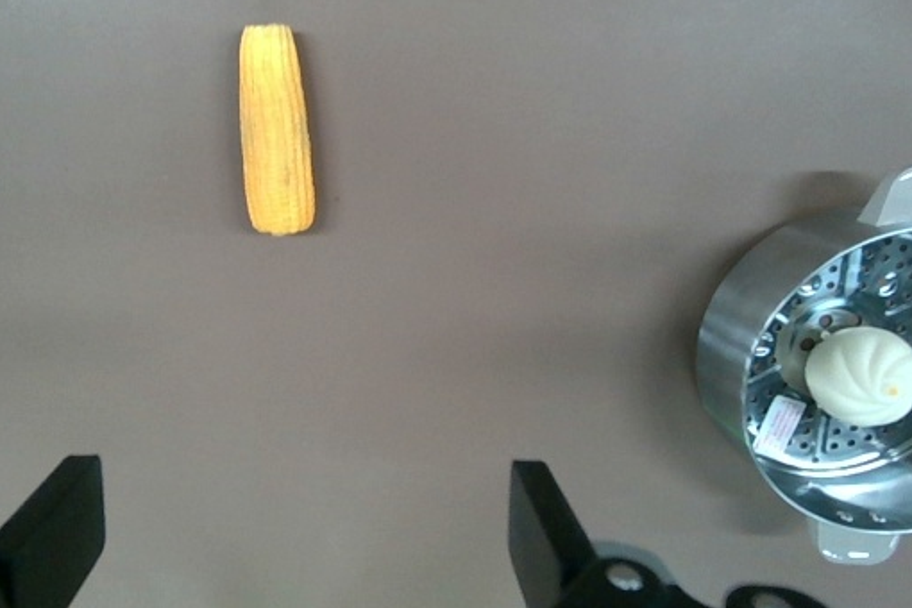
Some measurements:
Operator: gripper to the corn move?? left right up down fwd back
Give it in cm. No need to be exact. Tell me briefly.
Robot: The fingertips need to go 5 centimeters left, 11 centimeters up and 34 centimeters forward.
